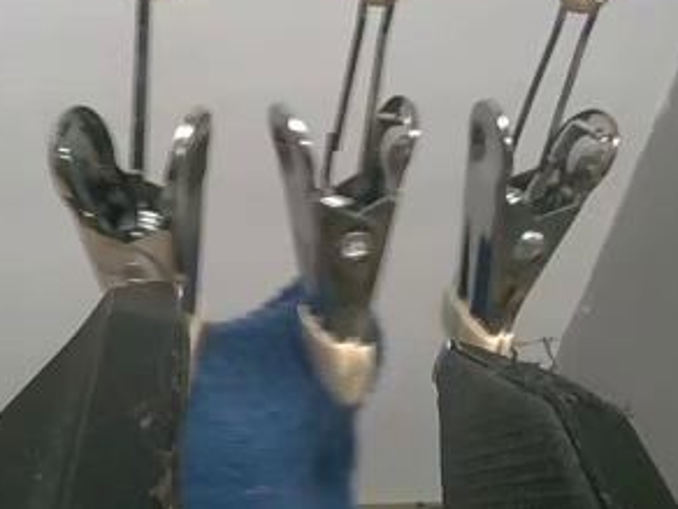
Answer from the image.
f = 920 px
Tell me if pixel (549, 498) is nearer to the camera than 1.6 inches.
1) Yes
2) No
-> 2)
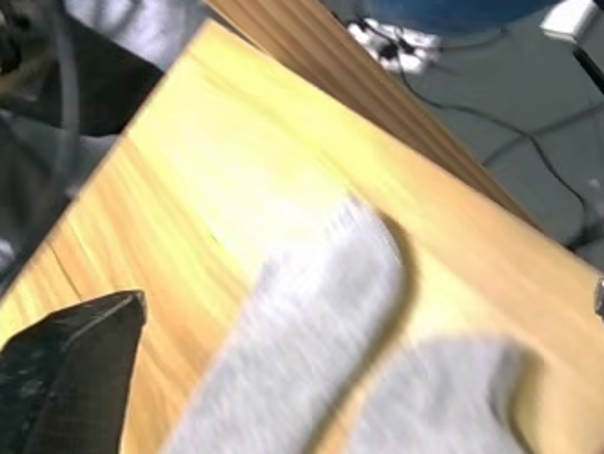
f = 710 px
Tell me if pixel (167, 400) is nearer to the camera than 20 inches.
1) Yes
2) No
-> 1)
